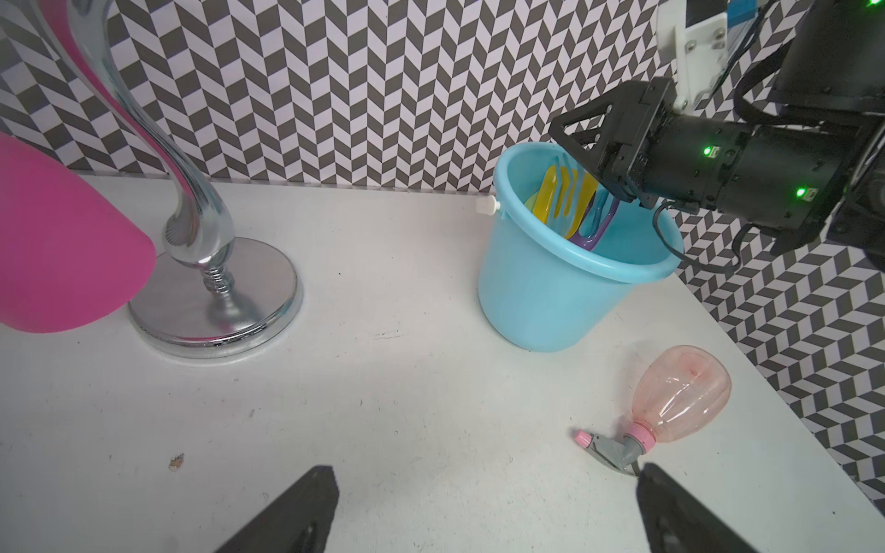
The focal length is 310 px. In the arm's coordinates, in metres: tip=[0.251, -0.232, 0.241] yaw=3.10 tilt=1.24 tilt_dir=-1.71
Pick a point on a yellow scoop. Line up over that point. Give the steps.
Yellow scoop: pixel (547, 194)
Going straight down, the gripper lands at: (388, 551)
Error right in the picture ~ 0.136 m
Error up in the picture ~ 0.338 m
Picture right, in the arm's axes = (cos(yaw), sin(yaw)) = (cos(3.10), sin(3.10)) = (-0.999, 0.042)
Picture up, in the arm's axes = (-sin(yaw), cos(yaw)) = (-0.042, -0.999)
Move = error right * picture right + error up * picture up = 0.136 * (-0.999, 0.042) + 0.338 * (-0.042, -0.999) = (-0.150, -0.332) m
Goal = tip + move = (0.251, -0.232) + (-0.150, -0.332) = (0.101, -0.564) m
Length of the move = sqrt((-0.150)**2 + (-0.332)**2) = 0.364 m
Lined up to begin with (within 0.02 m)? 0.364 >= 0.02, so no
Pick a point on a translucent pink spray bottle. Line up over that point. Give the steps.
Translucent pink spray bottle: pixel (680, 397)
Going straight down, the gripper lands at: (388, 551)
Error right in the picture ~ 0.312 m
Error up in the picture ~ 0.138 m
Picture right, in the arm's axes = (cos(yaw), sin(yaw)) = (cos(3.10), sin(3.10)) = (-0.999, 0.042)
Picture up, in the arm's axes = (-sin(yaw), cos(yaw)) = (-0.042, -0.999)
Move = error right * picture right + error up * picture up = 0.312 * (-0.999, 0.042) + 0.138 * (-0.042, -0.999) = (-0.317, -0.125) m
Goal = tip + move = (0.251, -0.232) + (-0.317, -0.125) = (-0.066, -0.357) m
Length of the move = sqrt((-0.317)**2 + (-0.125)**2) = 0.341 m
Lined up to begin with (within 0.02 m)? 0.341 >= 0.02, so no
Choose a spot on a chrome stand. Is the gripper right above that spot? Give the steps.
Chrome stand: pixel (215, 307)
Going straight down, the gripper lands at: (388, 551)
Error right in the picture ~ -0.207 m
Error up in the picture ~ 0.179 m
Picture right, in the arm's axes = (cos(yaw), sin(yaw)) = (cos(3.10), sin(3.10)) = (-0.999, 0.042)
Picture up, in the arm's axes = (-sin(yaw), cos(yaw)) = (-0.042, -0.999)
Move = error right * picture right + error up * picture up = -0.207 * (-0.999, 0.042) + 0.179 * (-0.042, -0.999) = (0.199, -0.188) m
Goal = tip + move = (0.251, -0.232) + (0.199, -0.188) = (0.450, -0.420) m
Length of the move = sqrt(0.199**2 + (-0.188)**2) = 0.274 m
Lined up (within 0.02 m)? 0.274 >= 0.02, so no
